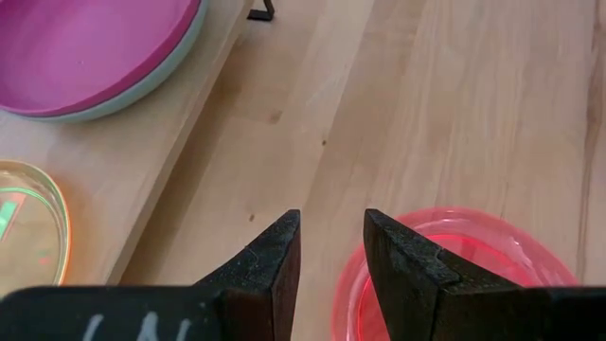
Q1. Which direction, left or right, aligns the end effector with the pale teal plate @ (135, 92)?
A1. Left.

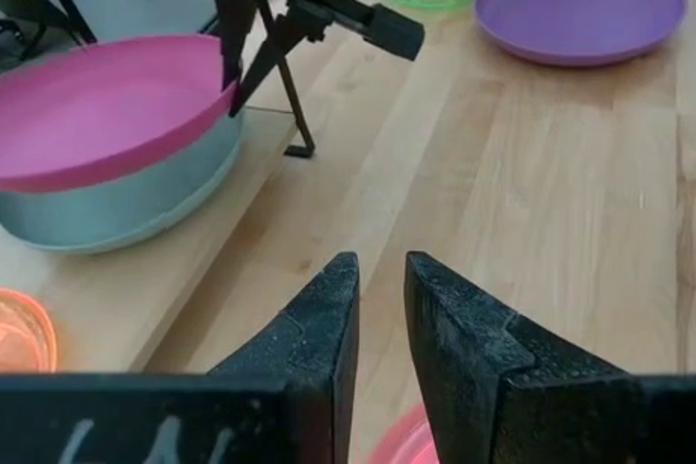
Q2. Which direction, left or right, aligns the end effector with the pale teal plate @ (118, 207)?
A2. Left.

